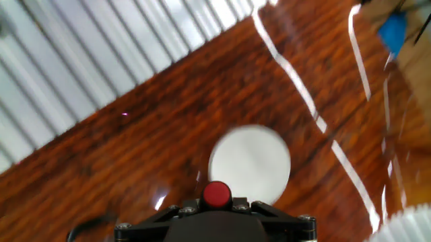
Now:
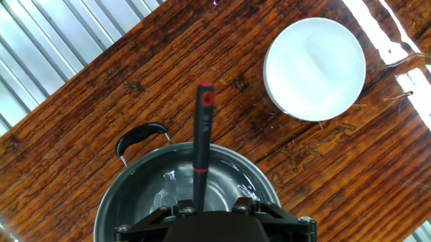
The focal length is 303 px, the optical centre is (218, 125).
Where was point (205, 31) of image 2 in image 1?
[158, 123]
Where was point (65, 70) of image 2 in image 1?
[13, 153]
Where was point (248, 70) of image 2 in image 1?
[193, 160]
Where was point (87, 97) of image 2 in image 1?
[34, 180]
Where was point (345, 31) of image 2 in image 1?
[276, 141]
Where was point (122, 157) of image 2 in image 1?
out of view
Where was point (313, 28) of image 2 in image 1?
[251, 134]
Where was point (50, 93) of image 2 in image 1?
out of view
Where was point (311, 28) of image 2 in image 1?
[249, 134]
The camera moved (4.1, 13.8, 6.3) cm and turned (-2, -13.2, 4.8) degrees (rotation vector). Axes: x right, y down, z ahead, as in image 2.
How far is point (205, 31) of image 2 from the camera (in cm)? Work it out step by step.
Same point in image 1: (158, 123)
Lens distortion: small
With the camera's turn undone = (158, 123) rotated by (2, 13.2, -4.8) degrees = (228, 115)
Disparity in y = 115 - 31 = 84 px
Pixels from centre = 115 - 125 = -10 px
Depth = (focal length * move down - pixels from centre * move ahead) / disparity = (303 * 13.8 - (-10) * 6.3) / 84 = (4181.4 - (-63)) / 84 = 4244.4 / 84 = 50.5 cm
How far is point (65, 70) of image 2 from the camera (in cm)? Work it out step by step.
Same point in image 1: (13, 153)
Lens distortion: small
With the camera's turn undone = (13, 153) rotated by (2, 13.2, -4.8) degrees = (105, 152)
Disparity in y = 152 - 70 = 82 px
Pixels from centre = 152 - 125 = 27 px
Depth = (focal length * move down - pixels from centre * move ahead) / disparity = (303 * 13.8 - 27 * 6.3) / 82 = (4181.4 - 170.1) / 82 = 4011.3 / 82 = 48.9 cm
